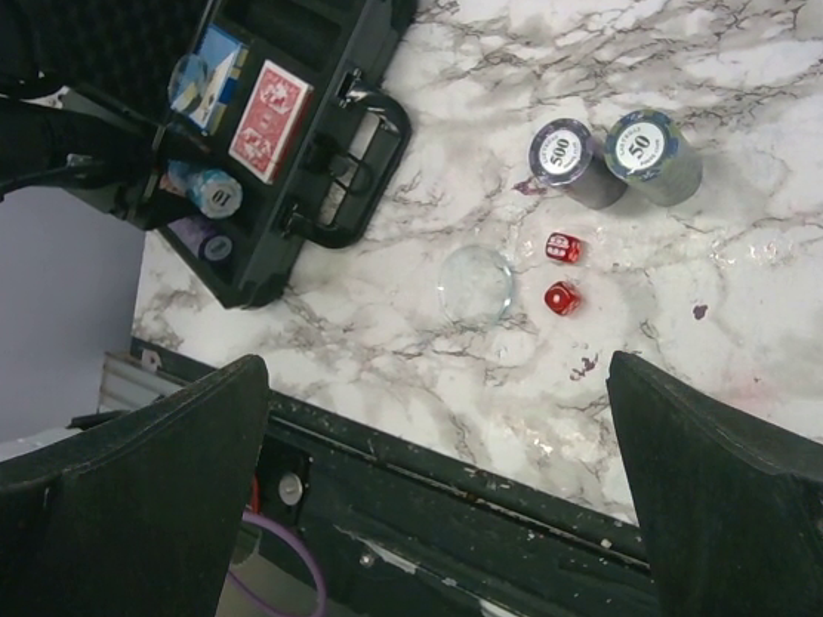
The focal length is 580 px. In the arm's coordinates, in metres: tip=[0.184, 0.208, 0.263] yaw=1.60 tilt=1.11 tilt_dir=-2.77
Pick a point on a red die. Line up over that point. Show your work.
Red die: pixel (563, 298)
Where the gripper would land: (684, 368)
Offset right in the picture ≈ -0.070 m
Offset up in the picture ≈ 0.048 m
Picture right, in the arm's axes = (cos(yaw), sin(yaw)) = (cos(1.60), sin(1.60)) = (-0.029, 1.000)
Picture up, in the arm's axes = (-sin(yaw), cos(yaw)) = (-1.000, -0.029)
Move = offset right * picture right + offset up * picture up = -0.070 * (-0.029, 1.000) + 0.048 * (-1.000, -0.029) = (-0.046, -0.071) m
Goal = tip + move = (0.184, 0.208) + (-0.046, -0.071) = (0.138, 0.137) m
Length of the move = sqrt((-0.046)^2 + (-0.071)^2) = 0.085 m
Lined up already (within 0.02 m)? 0.085 >= 0.02, so no
